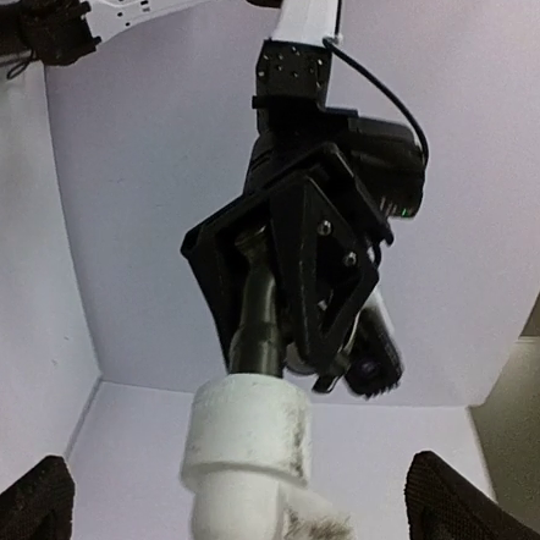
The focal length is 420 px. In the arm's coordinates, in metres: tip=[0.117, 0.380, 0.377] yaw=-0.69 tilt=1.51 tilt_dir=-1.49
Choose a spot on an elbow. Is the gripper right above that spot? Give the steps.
Elbow: at (249, 463)
Spot straight below the gripper: (249, 477)
Gap right in the picture ≈ 0.003 m
Gap up in the picture ≈ -0.001 m
Picture right, in the arm's axes = (cos(yaw), sin(yaw)) = (cos(-0.69), sin(-0.69)) = (0.771, -0.637)
Picture up, in the arm's axes = (-sin(yaw), cos(yaw)) = (0.637, 0.771)
Move = gap right × picture right + gap up × picture up = 0.003 × (0.771, -0.637) + (-0.001) × (0.637, 0.771) = (0.002, -0.003) m
Goal = tip + move = (0.117, 0.380) + (0.002, -0.003) = (0.119, 0.377) m
Distance to move = √(0.002² + (-0.003)²) = 0.004 m
Lined up (within 0.02 m)? 0.004 < 0.02, so yes
